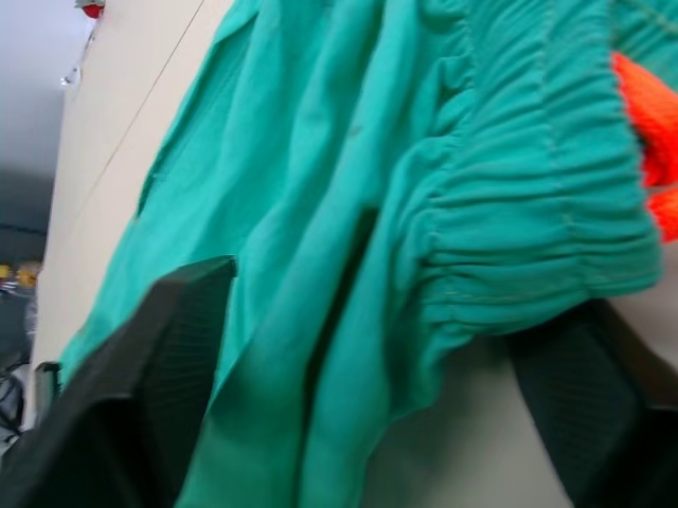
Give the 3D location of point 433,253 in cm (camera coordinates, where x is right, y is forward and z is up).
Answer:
(1.6, 7.0, -0.1)

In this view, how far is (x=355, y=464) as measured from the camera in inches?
3.10

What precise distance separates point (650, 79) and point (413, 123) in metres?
0.039

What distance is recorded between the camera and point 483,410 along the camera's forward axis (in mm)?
84

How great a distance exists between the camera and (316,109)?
10.2 centimetres

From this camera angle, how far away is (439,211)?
70mm

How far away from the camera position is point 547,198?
0.200ft

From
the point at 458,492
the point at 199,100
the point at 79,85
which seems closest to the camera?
the point at 458,492

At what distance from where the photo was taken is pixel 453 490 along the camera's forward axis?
3.39 inches

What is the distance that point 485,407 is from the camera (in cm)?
8.4

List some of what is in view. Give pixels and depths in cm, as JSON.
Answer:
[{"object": "waistband", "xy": [530, 211], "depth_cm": 6.2}]

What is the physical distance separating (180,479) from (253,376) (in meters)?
0.020

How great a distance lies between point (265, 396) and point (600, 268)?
5.9cm

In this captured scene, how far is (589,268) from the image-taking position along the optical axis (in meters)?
0.061

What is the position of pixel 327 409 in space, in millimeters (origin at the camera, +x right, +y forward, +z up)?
(-2, 75, -29)

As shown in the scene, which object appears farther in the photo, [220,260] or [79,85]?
[79,85]

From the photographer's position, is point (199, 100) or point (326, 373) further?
point (199, 100)
